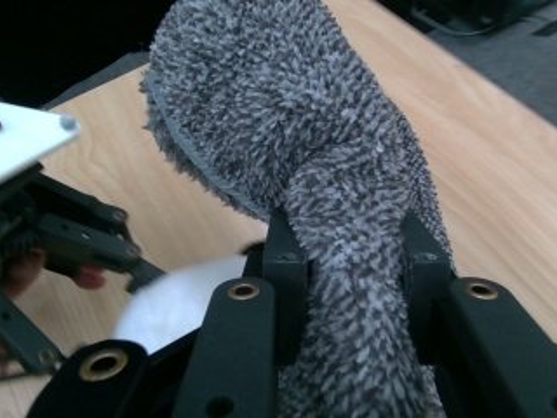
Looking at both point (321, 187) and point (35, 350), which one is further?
point (35, 350)

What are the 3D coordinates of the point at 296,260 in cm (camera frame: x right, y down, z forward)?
(0.4, 1.0, 7.5)

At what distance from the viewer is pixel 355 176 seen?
8.4cm

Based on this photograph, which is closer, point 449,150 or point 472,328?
point 472,328

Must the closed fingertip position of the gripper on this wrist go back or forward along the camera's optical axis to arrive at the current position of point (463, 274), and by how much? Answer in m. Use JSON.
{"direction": "forward", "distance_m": 0.152}

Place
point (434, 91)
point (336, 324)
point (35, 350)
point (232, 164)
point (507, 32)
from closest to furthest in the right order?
point (336, 324) → point (232, 164) → point (35, 350) → point (434, 91) → point (507, 32)

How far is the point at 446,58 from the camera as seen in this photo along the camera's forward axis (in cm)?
37.5

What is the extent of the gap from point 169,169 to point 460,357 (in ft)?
1.045

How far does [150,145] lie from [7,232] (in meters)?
0.201

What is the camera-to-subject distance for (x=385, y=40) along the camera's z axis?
40.0 centimetres

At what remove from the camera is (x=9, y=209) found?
0.173 meters

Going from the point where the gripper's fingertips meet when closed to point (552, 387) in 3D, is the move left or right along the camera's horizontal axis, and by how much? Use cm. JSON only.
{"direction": "right", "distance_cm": 1.8}

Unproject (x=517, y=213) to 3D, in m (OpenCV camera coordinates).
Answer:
(0.188, 0.003, 0.282)

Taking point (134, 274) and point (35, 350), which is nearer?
point (35, 350)

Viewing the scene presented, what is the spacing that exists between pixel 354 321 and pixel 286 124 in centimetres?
4.6

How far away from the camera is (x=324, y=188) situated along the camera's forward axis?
0.084 meters

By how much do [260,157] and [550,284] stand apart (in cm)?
26.3

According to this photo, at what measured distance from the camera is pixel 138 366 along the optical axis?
57mm

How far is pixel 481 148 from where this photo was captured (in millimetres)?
316

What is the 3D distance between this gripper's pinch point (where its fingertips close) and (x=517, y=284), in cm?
21.5

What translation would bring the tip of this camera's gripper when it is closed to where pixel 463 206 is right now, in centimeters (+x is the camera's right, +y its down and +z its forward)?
(13.0, -0.9, 17.9)

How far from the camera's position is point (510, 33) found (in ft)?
4.299

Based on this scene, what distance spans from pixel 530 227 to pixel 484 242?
3.9cm

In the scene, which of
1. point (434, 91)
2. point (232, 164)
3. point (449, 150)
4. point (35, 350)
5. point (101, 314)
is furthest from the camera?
point (434, 91)

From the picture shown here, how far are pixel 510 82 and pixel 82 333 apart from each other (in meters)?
1.400

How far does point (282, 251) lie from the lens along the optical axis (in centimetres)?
7.8

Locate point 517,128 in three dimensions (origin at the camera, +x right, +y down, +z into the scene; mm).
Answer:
(215, -73, 322)
